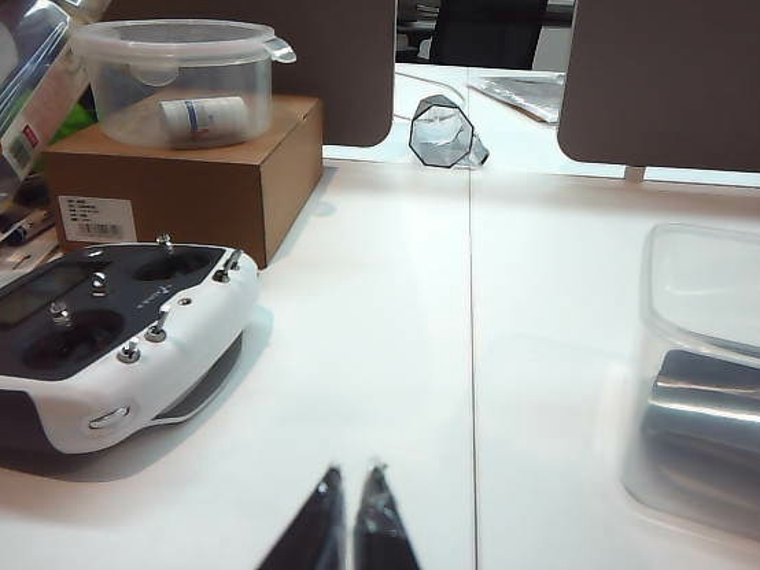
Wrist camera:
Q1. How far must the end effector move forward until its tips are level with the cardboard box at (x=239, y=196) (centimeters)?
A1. 36.9

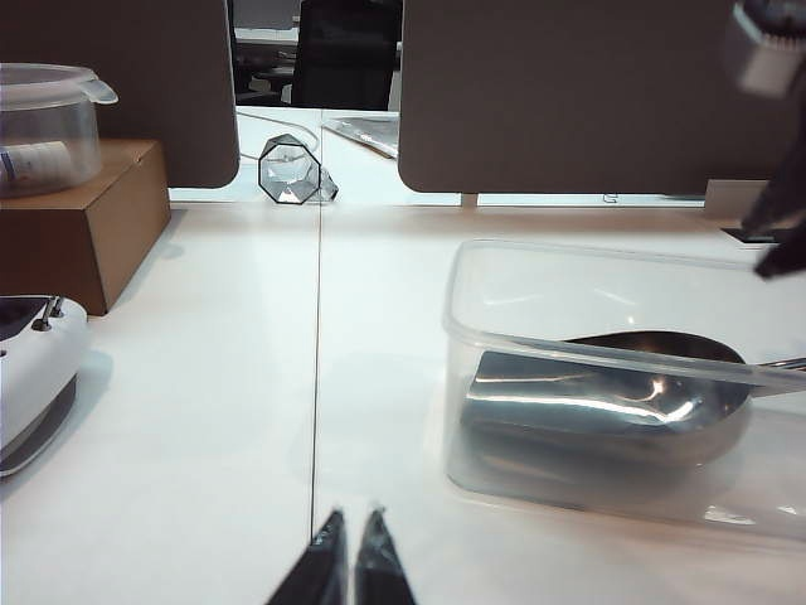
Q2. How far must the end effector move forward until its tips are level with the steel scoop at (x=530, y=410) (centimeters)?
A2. 20.5

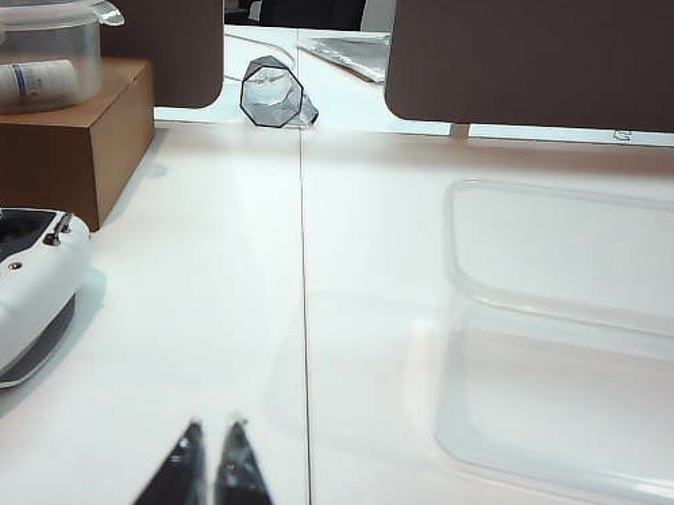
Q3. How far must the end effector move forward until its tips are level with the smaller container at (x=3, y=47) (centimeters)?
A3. 39.2

